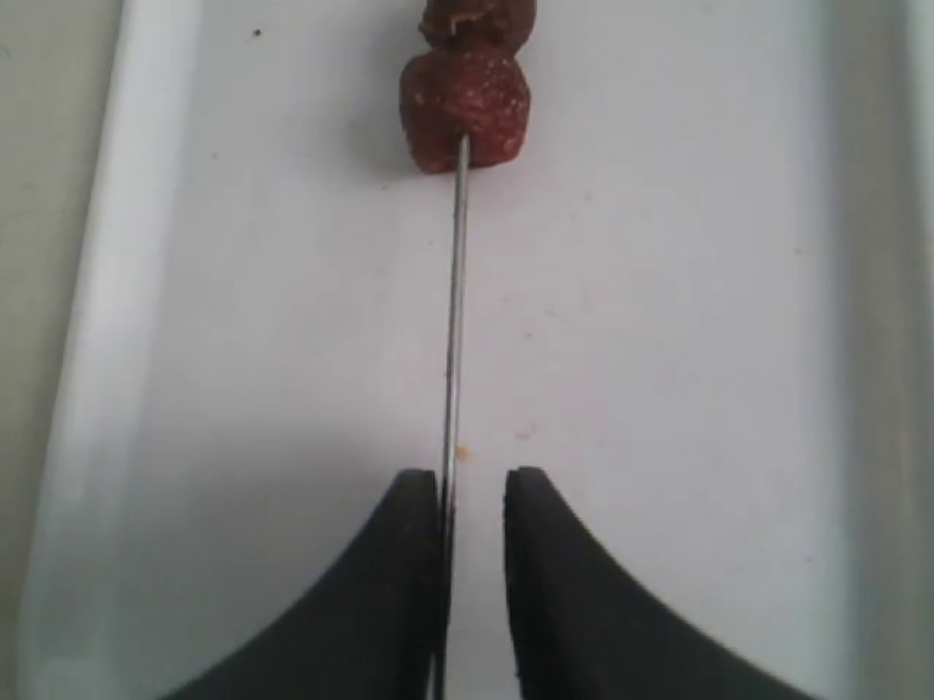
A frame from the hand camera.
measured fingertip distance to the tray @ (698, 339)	56 millimeters
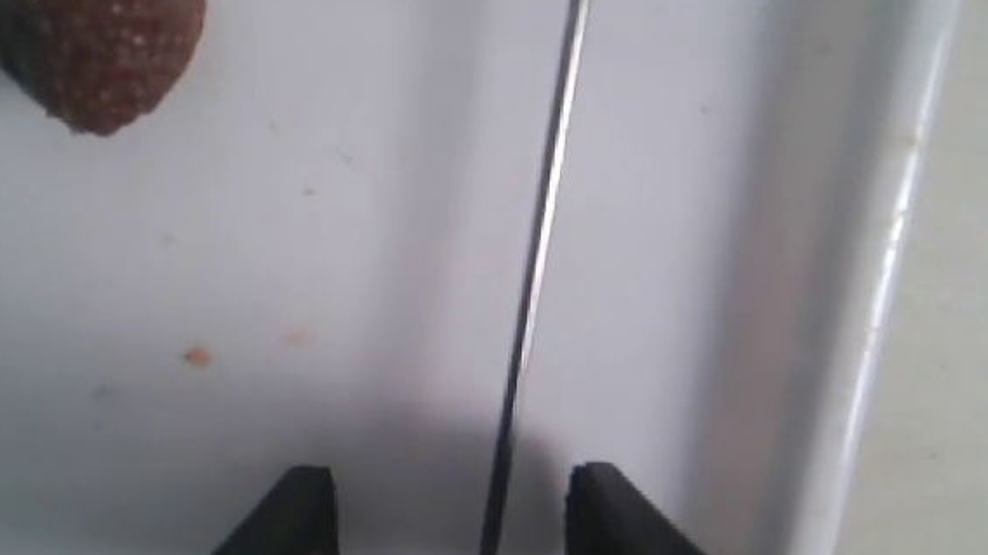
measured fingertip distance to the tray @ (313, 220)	48 millimeters
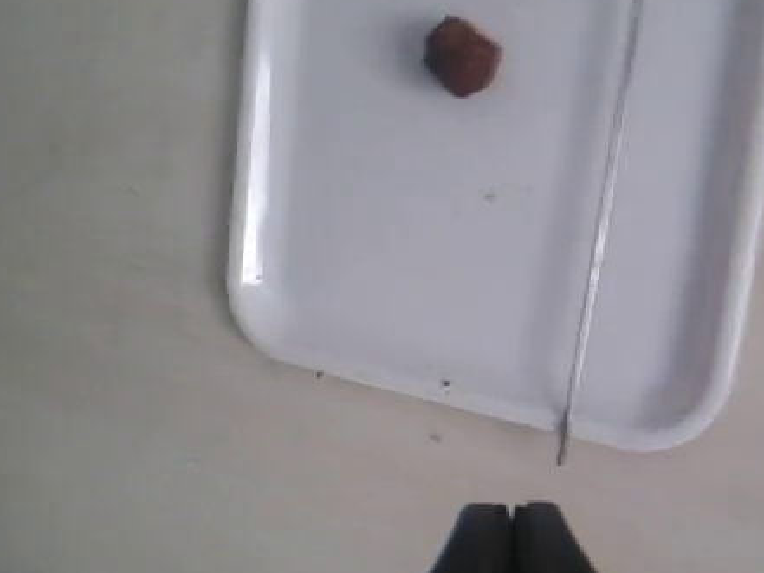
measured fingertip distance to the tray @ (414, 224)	202 millimeters
